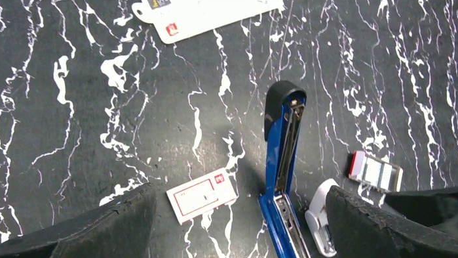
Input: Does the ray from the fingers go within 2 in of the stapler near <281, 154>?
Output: No
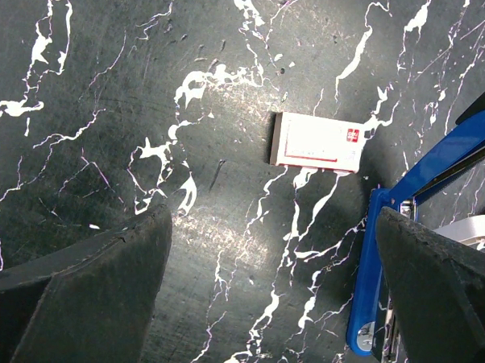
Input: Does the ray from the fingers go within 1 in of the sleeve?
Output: No
